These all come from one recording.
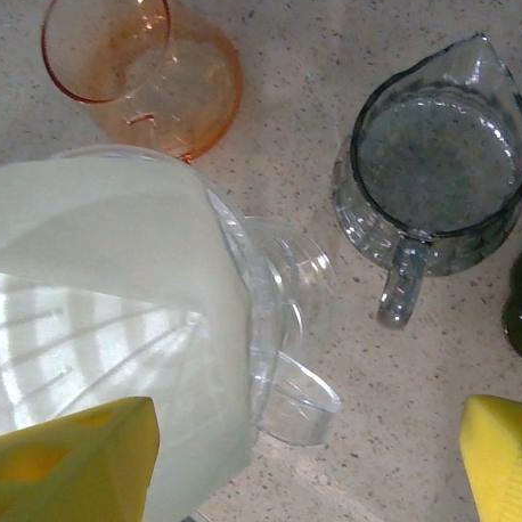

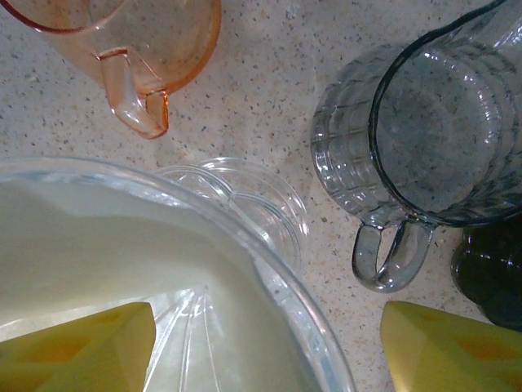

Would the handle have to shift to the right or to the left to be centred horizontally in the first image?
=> left
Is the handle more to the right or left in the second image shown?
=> left
